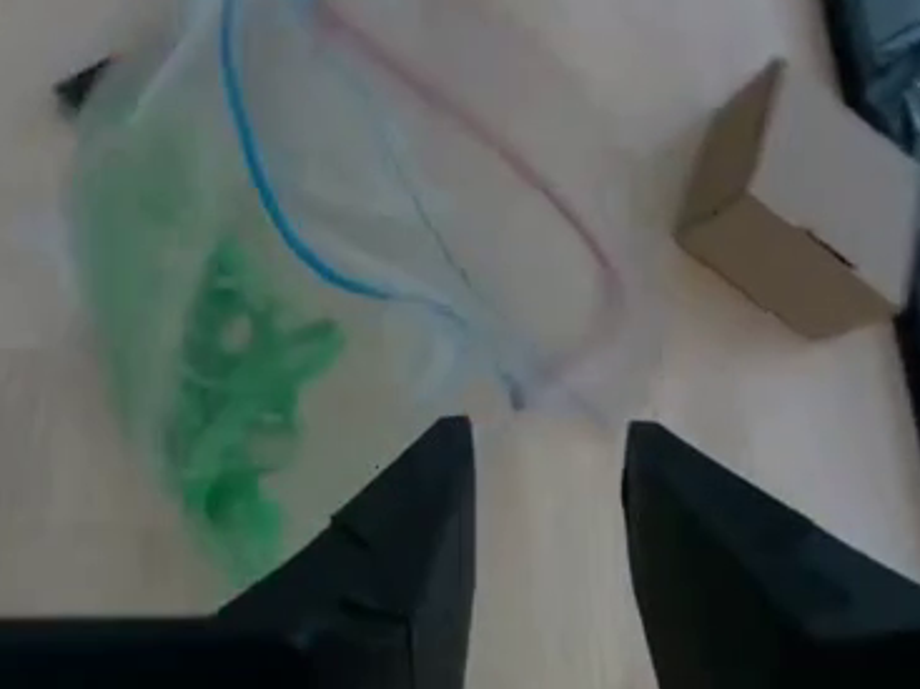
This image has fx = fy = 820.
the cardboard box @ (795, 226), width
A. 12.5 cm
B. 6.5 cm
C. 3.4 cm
A
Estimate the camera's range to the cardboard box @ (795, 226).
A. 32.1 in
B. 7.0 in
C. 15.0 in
C
